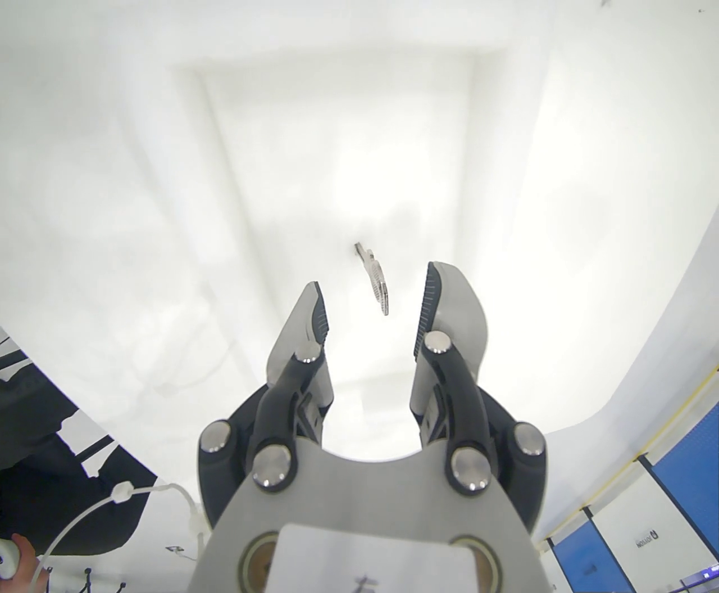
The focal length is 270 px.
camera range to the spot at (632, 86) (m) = 0.145
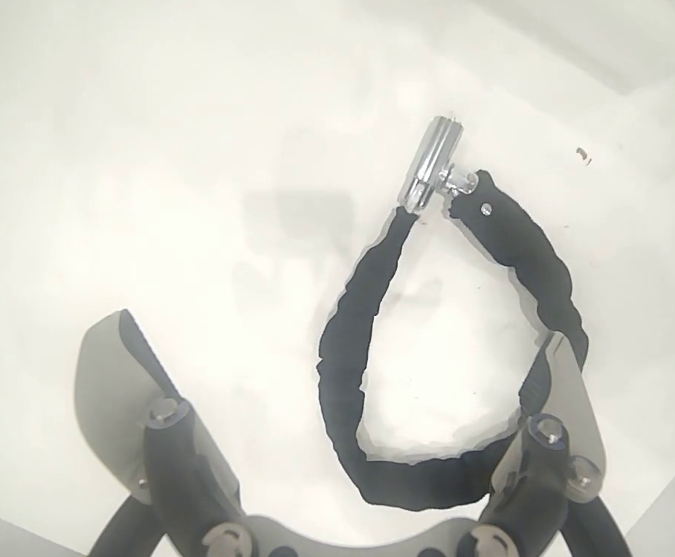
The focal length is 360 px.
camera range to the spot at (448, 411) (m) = 0.254
